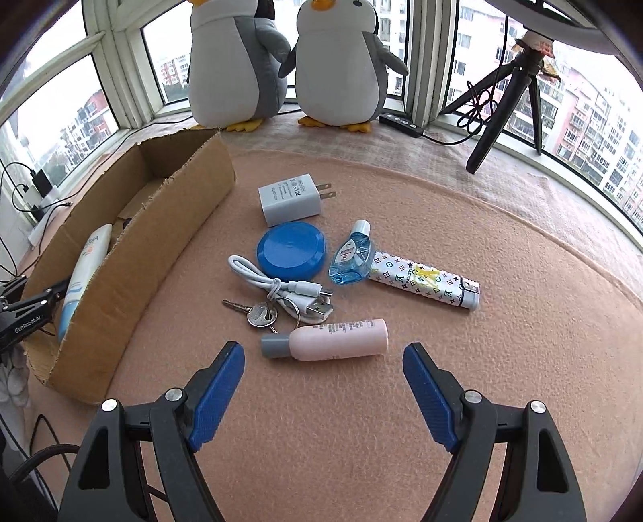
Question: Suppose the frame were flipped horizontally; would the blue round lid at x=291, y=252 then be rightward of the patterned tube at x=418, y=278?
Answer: Yes.

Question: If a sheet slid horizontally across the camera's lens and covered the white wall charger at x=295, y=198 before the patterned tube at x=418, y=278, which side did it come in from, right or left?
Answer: Left.

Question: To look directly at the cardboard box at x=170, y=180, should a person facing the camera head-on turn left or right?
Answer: Right.

